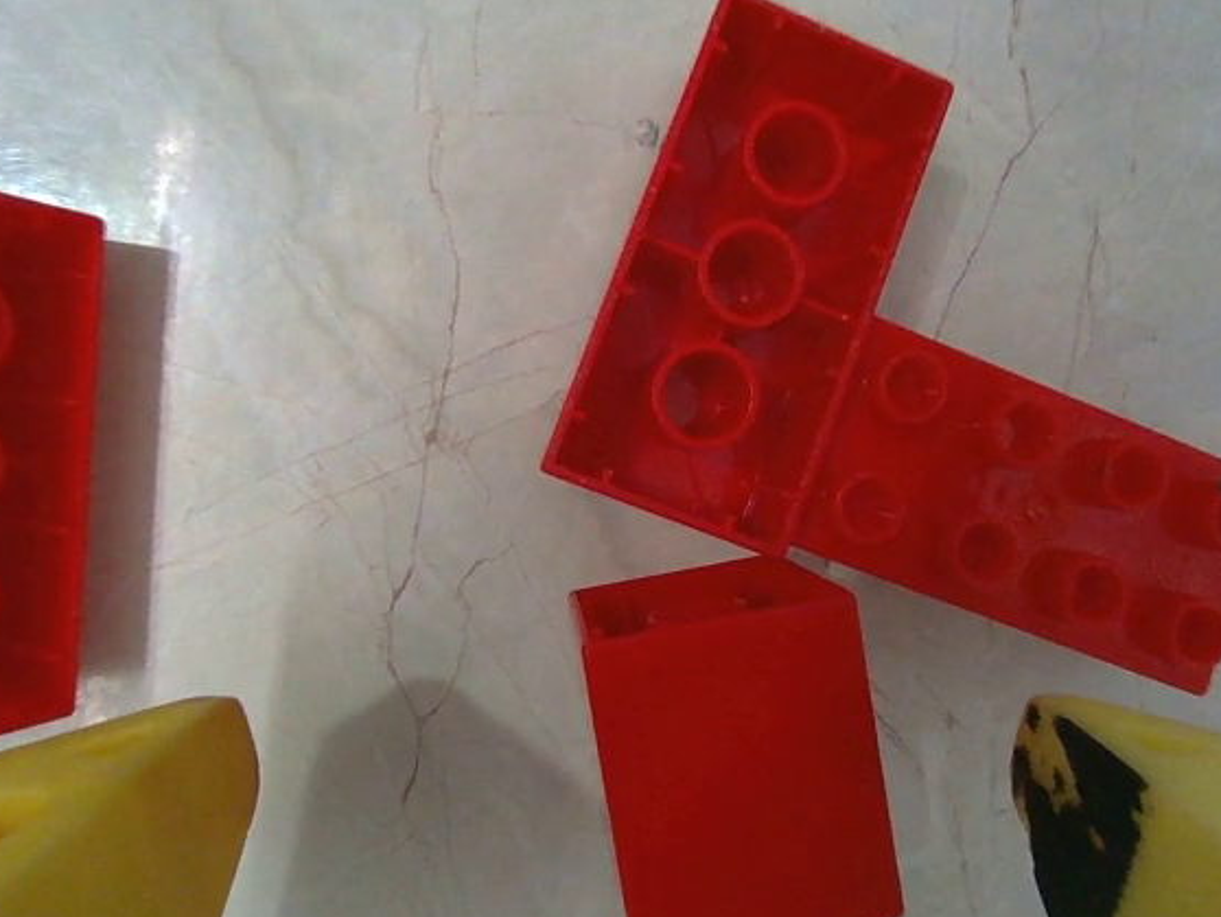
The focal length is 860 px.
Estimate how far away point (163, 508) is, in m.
0.118
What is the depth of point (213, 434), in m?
0.119
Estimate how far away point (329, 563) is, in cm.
12.0
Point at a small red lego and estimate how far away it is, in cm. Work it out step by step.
Position in the image: (738, 751)
Edges: (602, 781), (879, 738)
Apparent size = sqrt((879 - 602)^2 + (781 - 738)^2) = 280 px
True size: about 3.2 cm
Depth = focal length * true size / apparent size = 860 * 3.2 / 280 = 9.8 cm
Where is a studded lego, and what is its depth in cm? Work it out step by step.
Position in the image: (1038, 521)
Edges: (1000, 620), (1080, 402)
Apparent size = sqrt((1080 - 1000)^2 + (620 - 402)^2) = 232 px
True size: about 3.1 cm
Depth = focal length * true size / apparent size = 860 * 3.1 / 232 = 11.5 cm
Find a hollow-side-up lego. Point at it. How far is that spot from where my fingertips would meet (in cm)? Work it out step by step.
Where the fingertips would meet: pixel (635, 745), depth: about 9.3 cm
Hollow-side-up lego: pixel (747, 360), depth: about 10.4 cm
Ahead = object depth - fingertip depth = 10.4 - 9.3 = 1.1 cm
Right of the fingertips: about 1.4 cm
Down from the fingertips: about -4.2 cm
Distance = sqrt(ahead^2 + right^2 + down^2) = sqrt(1.1^2 + 1.4^2 + (-4.2)^2) = 4.6 cm
